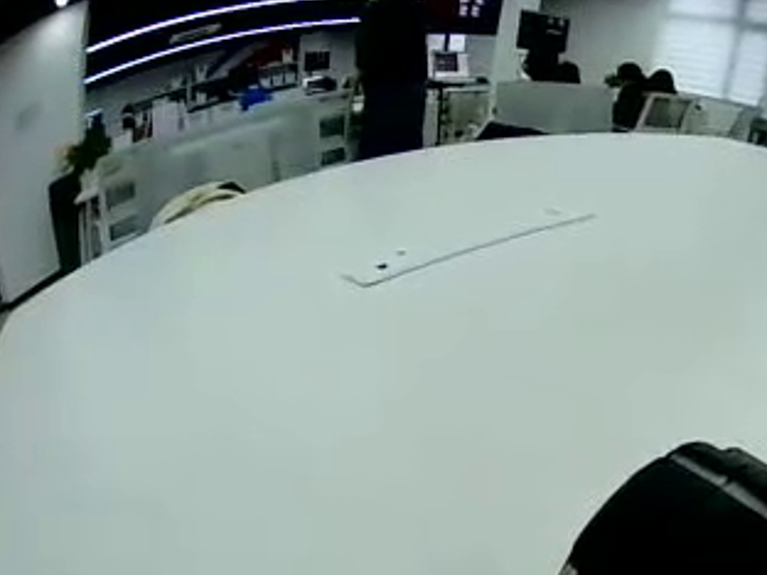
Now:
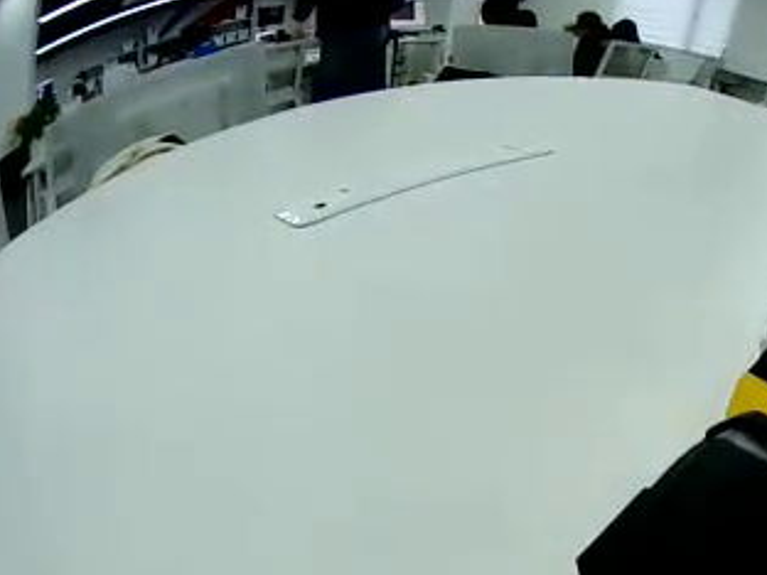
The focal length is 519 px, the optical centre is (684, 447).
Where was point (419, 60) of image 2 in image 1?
[463, 110]
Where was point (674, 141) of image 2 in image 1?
[709, 200]
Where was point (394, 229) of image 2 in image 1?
[453, 291]
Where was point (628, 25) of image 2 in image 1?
[664, 76]
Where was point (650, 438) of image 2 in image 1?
hidden
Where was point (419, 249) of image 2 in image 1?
[475, 310]
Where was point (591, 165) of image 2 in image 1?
[629, 229]
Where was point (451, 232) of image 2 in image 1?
[503, 294]
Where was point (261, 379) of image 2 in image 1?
[342, 417]
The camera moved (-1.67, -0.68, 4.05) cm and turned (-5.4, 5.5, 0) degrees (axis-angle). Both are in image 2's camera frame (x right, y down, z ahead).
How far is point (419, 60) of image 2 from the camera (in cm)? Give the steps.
Same point in image 1: (463, 110)
Lens distortion: too large to triangulate
Depth by eye: about 327.1 cm
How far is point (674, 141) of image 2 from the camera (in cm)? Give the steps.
Same point in image 1: (709, 200)
Lens distortion: too large to triangulate
Depth by eye: about 63.9 cm
